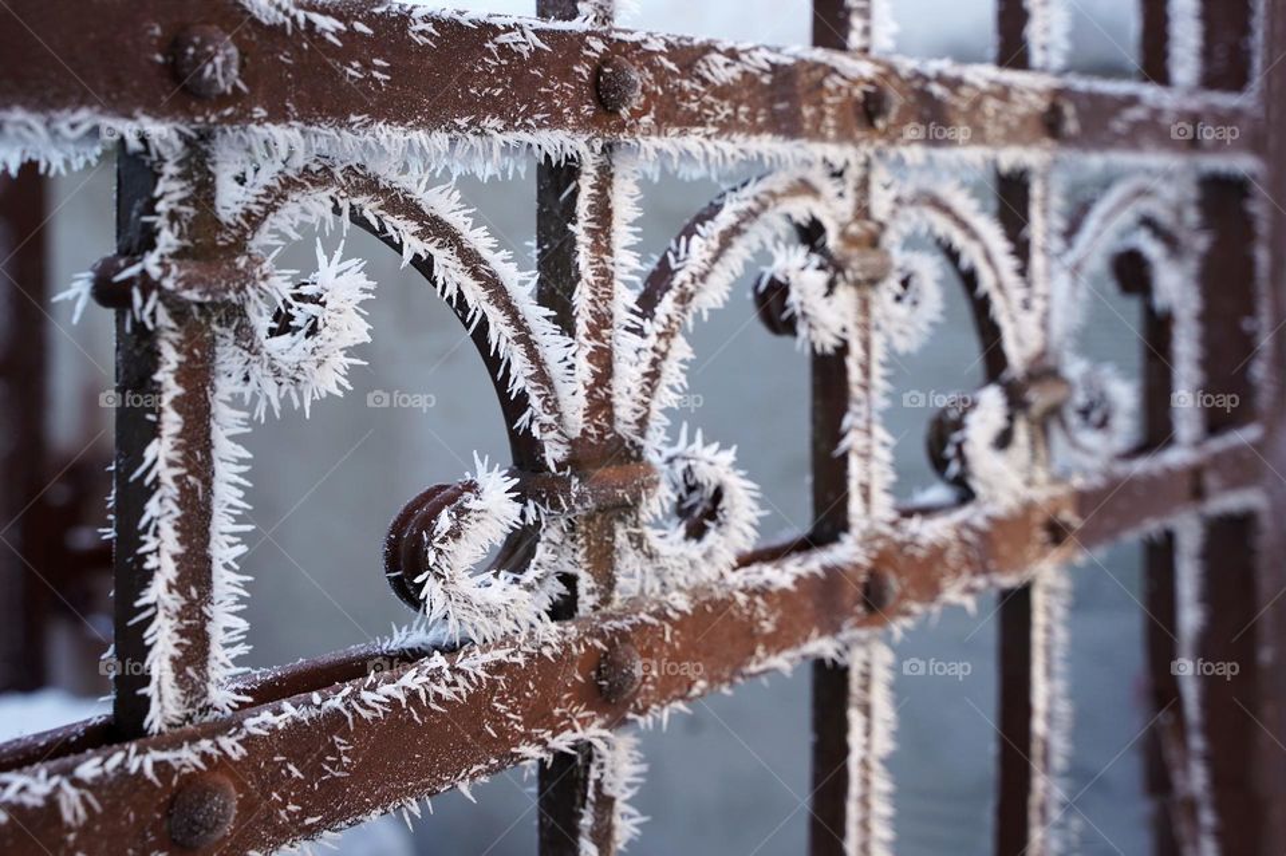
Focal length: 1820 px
Q1. How far apart, point to point, are the vertical metal bar at (137,488) and the spot at pixel (545,469)? (in mm) Just the number.
A1. 170

Q2. Does the gap between the lens and the spot at pixel (168,395) exceed 450 mm? (Y/N)
A2. Y

Q3. Depth of the vertical metal bar at (137,488) from the viewer? (in mm) Just the number.
A3. 575

Q4. I want to know how far the spot at pixel (298,710) is from the camera. (in mm) Just the number.
A4. 610

Q5. Is the camera closer to the spot at pixel (139,150) than to the spot at pixel (545,469)? (Y/N)
A5. Y

Q6. The spot at pixel (298,710) from the spot at pixel (168,395), distance? (in mm) Just the number.
A6. 116

